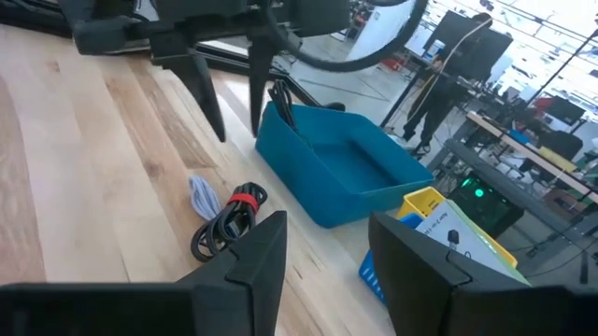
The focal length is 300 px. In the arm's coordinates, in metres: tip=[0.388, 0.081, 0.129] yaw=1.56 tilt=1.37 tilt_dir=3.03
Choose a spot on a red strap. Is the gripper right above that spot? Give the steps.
Red strap: pixel (239, 197)
Where the gripper would land: below the image
Error right in the image: about -0.012 m
Error up in the image: about 0.137 m
Image right, in the arm's axes = (cos(yaw), sin(yaw)) = (cos(1.56), sin(1.56)) = (0.011, 1.000)
Image up, in the arm's axes = (-sin(yaw), cos(yaw)) = (-1.000, 0.011)
Move = error right * image right + error up * image up = -0.012 * (0.011, 1.000) + 0.137 * (-1.000, 0.011) = (-0.137, -0.010) m
Goal = tip + move = (0.388, 0.081) + (-0.137, -0.010) = (0.251, 0.071) m
Length of the move = sqrt((-0.137)^2 + (-0.010)^2) = 0.137 m
Lined up (within 0.02 m)? 0.137 >= 0.02, so no
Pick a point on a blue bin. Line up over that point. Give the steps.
Blue bin: pixel (348, 172)
Where the gripper would land: below the image
Error right in the image: about 0.161 m
Error up in the image: about 0.350 m
Image right, in the arm's axes = (cos(yaw), sin(yaw)) = (cos(1.56), sin(1.56)) = (0.011, 1.000)
Image up, in the arm's axes = (-sin(yaw), cos(yaw)) = (-1.000, 0.011)
Move = error right * image right + error up * image up = 0.161 * (0.011, 1.000) + 0.350 * (-1.000, 0.011) = (-0.348, 0.165) m
Goal = tip + move = (0.388, 0.081) + (-0.348, 0.165) = (0.040, 0.246) m
Length of the move = sqrt((-0.348)^2 + 0.165^2) = 0.385 m
Lined up already (within 0.02 m)? 0.385 >= 0.02, so no
